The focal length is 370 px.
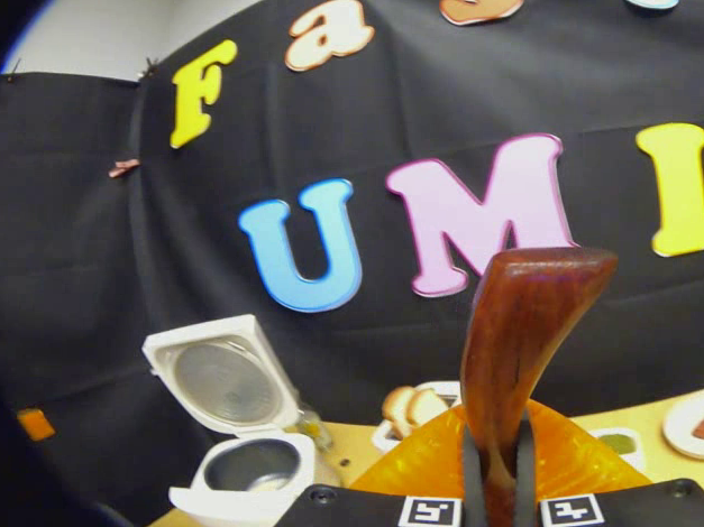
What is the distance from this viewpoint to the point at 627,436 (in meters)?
0.401

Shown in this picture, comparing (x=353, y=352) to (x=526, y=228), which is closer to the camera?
(x=526, y=228)

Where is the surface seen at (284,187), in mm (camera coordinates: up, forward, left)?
(198, 849, 173)

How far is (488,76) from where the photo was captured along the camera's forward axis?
1.916ft

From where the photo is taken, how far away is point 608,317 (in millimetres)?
559

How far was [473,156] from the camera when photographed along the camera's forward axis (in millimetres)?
631

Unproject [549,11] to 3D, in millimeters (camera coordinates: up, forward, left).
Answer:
(610, 492, -347)

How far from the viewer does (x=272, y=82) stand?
828 millimetres

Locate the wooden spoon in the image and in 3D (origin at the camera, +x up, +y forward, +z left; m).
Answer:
(521, 332), at (-0.019, 0.076, -0.039)

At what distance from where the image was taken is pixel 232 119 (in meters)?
0.884

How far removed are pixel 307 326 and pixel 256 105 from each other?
648 millimetres

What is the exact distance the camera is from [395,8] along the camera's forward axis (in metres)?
0.647

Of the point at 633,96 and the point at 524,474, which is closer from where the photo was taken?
the point at 524,474

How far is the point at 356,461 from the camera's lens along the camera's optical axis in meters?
0.667

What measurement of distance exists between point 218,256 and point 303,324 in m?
0.315

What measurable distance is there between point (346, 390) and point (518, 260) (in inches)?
35.66

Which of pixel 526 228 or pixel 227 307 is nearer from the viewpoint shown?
pixel 526 228

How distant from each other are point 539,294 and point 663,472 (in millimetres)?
553
